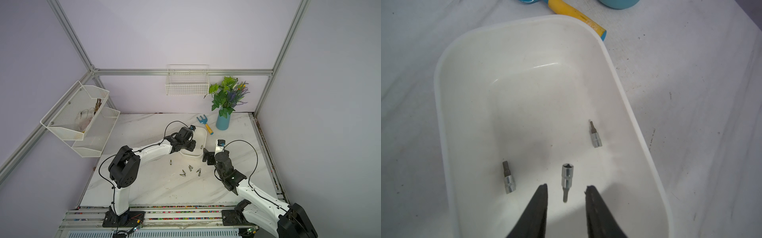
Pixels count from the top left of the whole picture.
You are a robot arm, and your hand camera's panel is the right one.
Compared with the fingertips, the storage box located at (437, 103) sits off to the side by 11.0 cm to the left.
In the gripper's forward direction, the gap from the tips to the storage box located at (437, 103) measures 4.3 cm.
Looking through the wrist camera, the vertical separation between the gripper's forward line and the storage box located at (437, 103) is 4.7 cm up.
